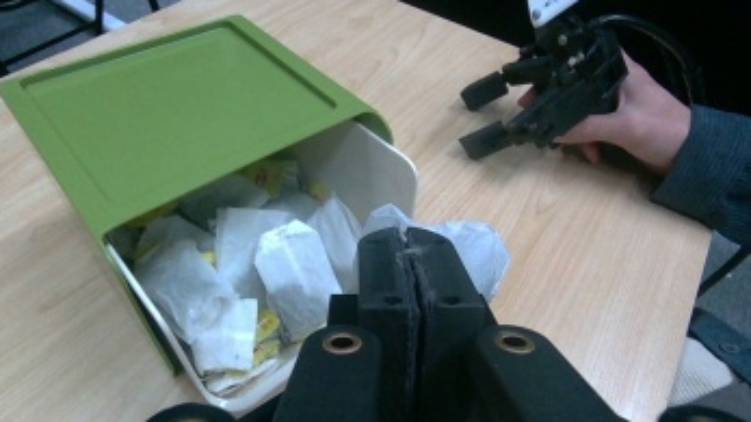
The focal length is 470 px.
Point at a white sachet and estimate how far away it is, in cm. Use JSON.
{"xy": [291, 258], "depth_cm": 25.5}
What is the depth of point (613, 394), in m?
0.291
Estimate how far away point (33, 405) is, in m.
0.258
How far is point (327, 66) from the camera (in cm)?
49.5
